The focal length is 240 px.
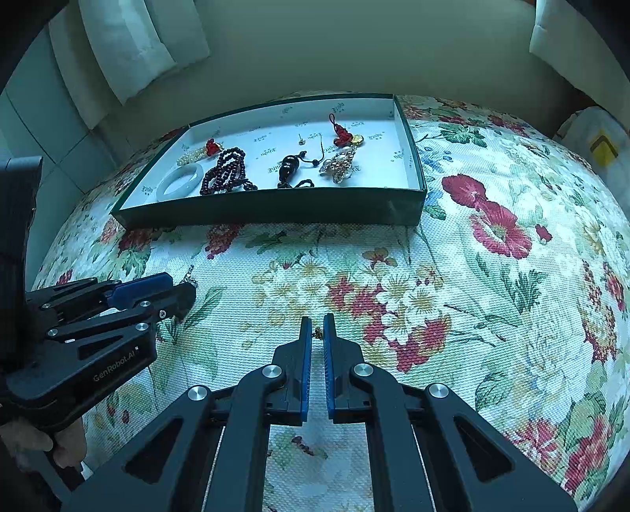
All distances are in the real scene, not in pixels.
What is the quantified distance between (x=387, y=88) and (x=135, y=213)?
1.778 ft

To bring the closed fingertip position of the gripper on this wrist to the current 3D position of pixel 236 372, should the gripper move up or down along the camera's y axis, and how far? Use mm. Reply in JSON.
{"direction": "down", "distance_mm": 28}

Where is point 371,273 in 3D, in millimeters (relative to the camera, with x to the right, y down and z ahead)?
(34, 6, 153)

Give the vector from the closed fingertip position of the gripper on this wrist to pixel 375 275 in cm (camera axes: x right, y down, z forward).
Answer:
(3.6, -2.9, 2.2)

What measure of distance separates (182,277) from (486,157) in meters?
0.335

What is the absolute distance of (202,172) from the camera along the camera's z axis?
9.89 inches

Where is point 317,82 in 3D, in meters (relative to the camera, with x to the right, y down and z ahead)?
(0.000, -0.412, 0.436)

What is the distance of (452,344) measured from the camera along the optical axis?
0.118m

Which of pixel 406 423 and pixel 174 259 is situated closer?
pixel 406 423

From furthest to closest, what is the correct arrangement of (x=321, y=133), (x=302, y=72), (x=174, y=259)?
(x=302, y=72)
(x=321, y=133)
(x=174, y=259)

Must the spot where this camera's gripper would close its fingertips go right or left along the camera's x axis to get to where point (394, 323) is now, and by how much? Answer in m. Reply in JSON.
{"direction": "right", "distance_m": 0.043}

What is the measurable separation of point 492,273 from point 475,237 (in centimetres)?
3.3

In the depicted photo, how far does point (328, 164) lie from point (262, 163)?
82mm

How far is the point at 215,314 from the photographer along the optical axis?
0.153 metres

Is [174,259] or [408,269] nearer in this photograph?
[408,269]

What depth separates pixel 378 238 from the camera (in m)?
0.167

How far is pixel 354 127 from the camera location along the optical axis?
0.864 feet

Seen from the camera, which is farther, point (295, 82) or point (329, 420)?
point (295, 82)

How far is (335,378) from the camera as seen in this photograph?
73 mm

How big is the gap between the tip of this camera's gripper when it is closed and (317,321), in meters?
0.012

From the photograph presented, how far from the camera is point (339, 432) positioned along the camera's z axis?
4.05 inches

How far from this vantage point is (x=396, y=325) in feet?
0.431

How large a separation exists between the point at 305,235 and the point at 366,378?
0.412 feet

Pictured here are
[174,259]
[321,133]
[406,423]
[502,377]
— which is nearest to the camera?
[406,423]

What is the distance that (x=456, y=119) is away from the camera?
11.93 inches

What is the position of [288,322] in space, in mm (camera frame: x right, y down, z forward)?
(-18, 36, 143)

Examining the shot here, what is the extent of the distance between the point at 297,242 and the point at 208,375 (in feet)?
0.368
